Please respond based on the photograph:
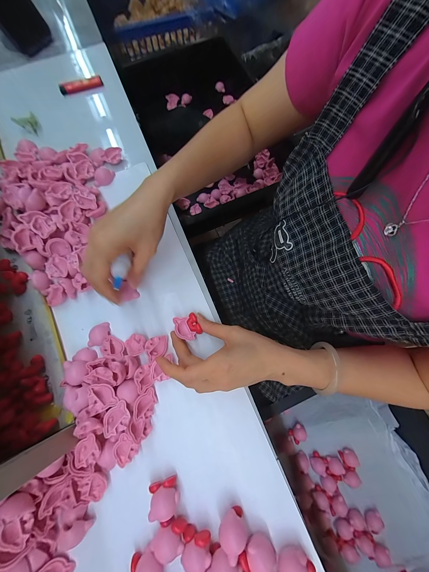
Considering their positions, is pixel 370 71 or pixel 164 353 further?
pixel 164 353

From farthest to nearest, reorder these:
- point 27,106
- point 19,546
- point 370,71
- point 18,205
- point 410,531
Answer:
point 27,106
point 410,531
point 18,205
point 19,546
point 370,71

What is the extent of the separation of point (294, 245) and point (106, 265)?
222 mm

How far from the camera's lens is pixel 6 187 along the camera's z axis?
32.6 cm

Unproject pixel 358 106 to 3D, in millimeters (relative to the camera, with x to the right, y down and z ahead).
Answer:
(126, -157, 192)

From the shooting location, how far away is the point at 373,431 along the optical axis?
19.47 inches

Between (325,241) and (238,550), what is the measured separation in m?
0.334

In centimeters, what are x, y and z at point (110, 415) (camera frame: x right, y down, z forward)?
(-12.5, 15.6, 26.4)

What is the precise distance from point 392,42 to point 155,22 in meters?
1.419

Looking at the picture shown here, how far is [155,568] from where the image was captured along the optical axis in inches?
9.01

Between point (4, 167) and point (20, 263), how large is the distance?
0.175m

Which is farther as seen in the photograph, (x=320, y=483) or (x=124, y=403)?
(x=320, y=483)

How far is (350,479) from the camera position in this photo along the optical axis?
0.466 metres

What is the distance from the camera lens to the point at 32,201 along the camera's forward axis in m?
0.317

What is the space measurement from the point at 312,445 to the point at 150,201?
0.596 meters

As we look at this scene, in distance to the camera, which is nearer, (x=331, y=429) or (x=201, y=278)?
(x=201, y=278)

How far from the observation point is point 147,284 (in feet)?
1.064

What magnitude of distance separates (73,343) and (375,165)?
40.3cm

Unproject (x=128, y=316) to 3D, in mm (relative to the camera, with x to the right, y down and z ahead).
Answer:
(-123, 44, 316)

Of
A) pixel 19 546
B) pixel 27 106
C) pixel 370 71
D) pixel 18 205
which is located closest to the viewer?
pixel 370 71

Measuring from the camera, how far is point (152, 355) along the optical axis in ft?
0.947

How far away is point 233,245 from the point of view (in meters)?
0.467

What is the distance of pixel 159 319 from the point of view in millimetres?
317
